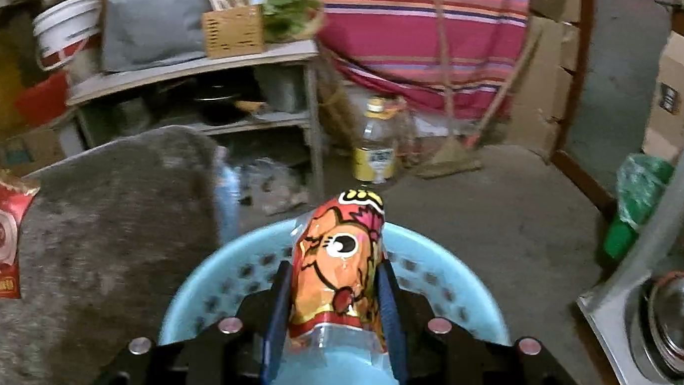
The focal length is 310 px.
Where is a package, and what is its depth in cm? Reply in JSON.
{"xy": [338, 253], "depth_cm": 10.6}
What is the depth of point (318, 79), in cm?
100.0
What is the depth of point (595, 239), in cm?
86.7
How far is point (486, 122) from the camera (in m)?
1.284
